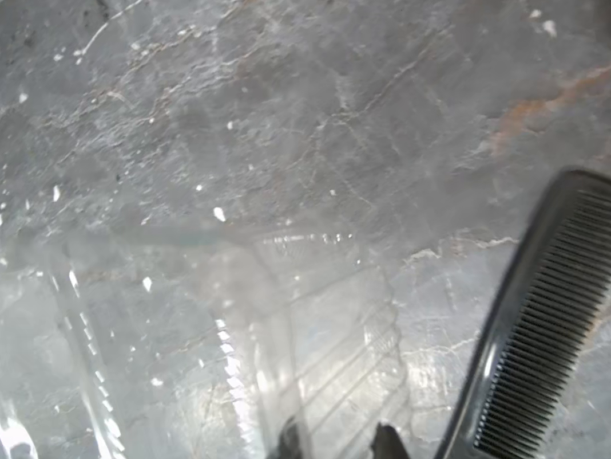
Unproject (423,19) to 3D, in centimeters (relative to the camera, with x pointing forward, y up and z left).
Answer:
(15.3, 8.1, -4.9)

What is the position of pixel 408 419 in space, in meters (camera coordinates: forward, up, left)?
(0.176, -0.082, -0.048)

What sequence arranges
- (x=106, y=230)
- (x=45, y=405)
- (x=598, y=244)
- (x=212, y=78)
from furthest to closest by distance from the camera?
(x=45, y=405) → (x=106, y=230) → (x=212, y=78) → (x=598, y=244)

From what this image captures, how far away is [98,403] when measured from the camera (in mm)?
215

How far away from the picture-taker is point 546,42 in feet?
0.47

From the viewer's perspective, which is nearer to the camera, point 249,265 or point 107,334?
point 249,265

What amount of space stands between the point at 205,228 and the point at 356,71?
0.316 feet

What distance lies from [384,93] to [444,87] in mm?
25

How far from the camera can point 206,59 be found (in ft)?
0.58

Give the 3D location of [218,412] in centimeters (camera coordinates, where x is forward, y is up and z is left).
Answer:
(19.9, -8.5, 4.2)

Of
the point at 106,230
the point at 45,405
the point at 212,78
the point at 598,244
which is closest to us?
the point at 598,244

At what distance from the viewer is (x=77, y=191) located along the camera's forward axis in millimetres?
201

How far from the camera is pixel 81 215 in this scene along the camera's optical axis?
202mm

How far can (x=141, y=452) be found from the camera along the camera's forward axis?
8.38 inches

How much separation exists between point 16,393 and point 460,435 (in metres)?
0.23

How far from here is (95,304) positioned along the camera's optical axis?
0.21 meters

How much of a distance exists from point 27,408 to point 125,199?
124 mm

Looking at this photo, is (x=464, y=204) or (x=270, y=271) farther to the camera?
(x=270, y=271)

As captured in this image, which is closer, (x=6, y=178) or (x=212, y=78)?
(x=212, y=78)

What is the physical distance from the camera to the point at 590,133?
144 millimetres

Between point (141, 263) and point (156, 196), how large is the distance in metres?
0.03

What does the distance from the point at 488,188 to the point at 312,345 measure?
0.335ft

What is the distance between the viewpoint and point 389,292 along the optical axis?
171mm
